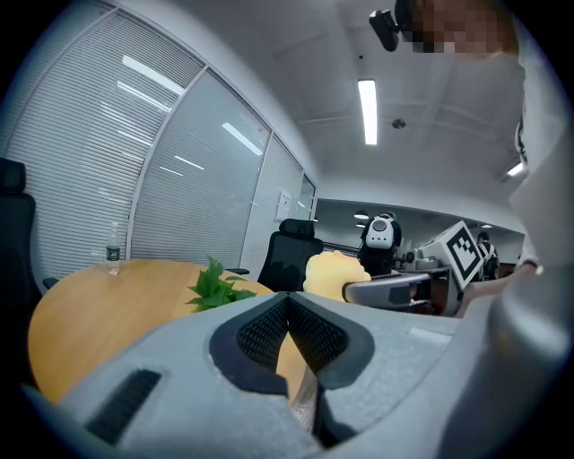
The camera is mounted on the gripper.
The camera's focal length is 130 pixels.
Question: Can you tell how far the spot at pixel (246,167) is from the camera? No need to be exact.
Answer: 1.4m

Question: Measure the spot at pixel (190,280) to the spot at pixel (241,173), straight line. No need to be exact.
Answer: 1.2m

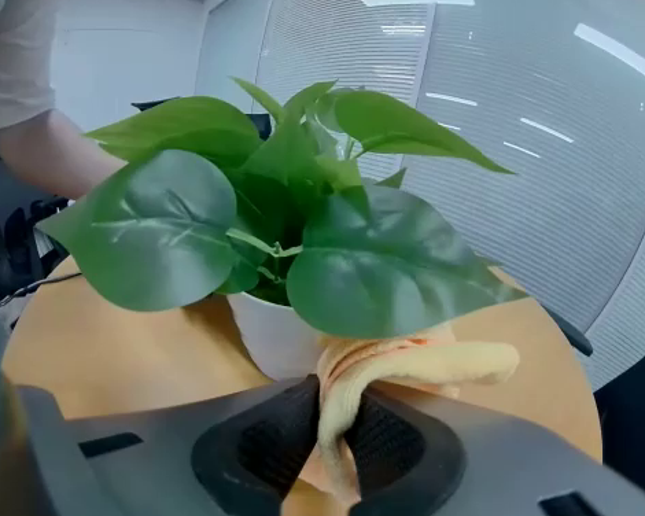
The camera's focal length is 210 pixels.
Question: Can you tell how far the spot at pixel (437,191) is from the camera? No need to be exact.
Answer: 0.8m

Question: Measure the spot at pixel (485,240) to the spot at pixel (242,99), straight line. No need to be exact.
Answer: 1.8m

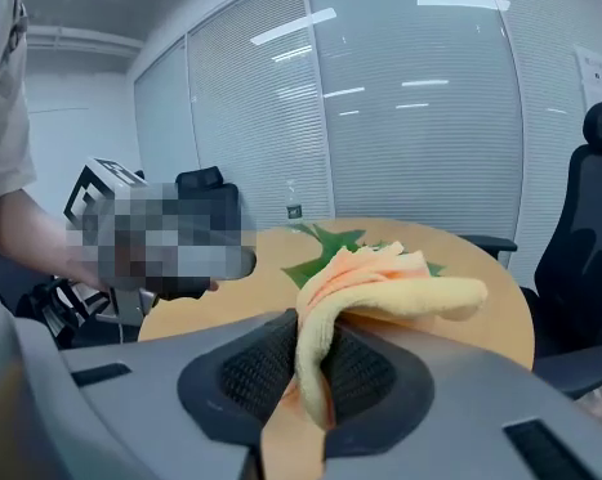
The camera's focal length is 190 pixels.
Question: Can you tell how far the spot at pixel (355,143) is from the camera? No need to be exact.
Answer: 1.0m

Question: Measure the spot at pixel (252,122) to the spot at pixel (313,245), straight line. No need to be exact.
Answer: 1.0m

